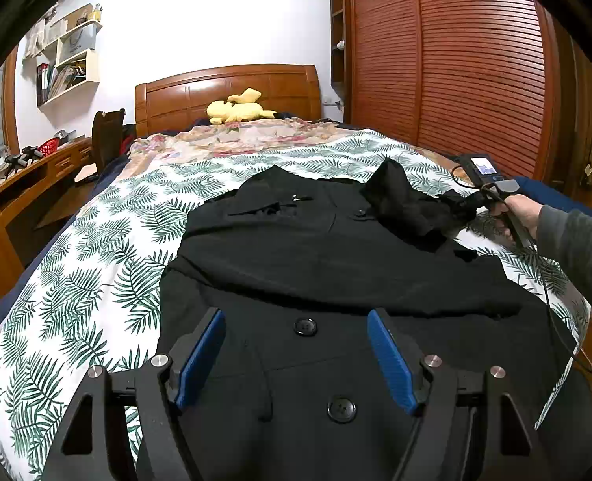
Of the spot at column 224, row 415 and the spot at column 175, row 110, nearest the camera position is the spot at column 224, row 415.
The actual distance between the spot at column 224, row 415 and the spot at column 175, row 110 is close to 1.837m.
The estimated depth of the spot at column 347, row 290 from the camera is 0.272m.
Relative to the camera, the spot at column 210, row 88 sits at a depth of 1.441m.
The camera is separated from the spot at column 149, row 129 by 1.380m.
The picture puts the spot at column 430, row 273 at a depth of 0.271m.
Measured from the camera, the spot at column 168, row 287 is 0.276m away.
